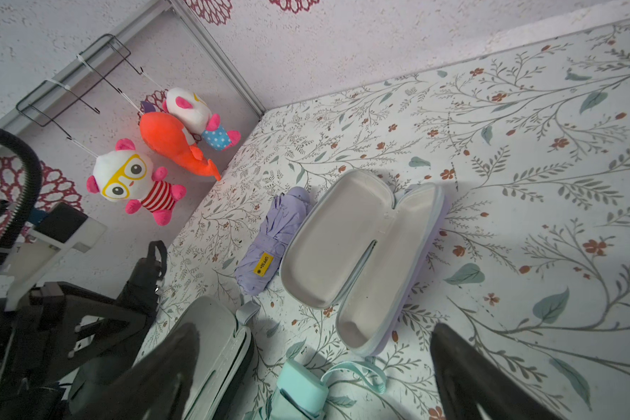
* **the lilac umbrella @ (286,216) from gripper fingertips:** 0.28 meters
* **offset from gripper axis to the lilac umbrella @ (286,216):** 0.05 meters to the left / 0.10 meters down
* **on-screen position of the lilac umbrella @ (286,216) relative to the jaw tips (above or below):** above
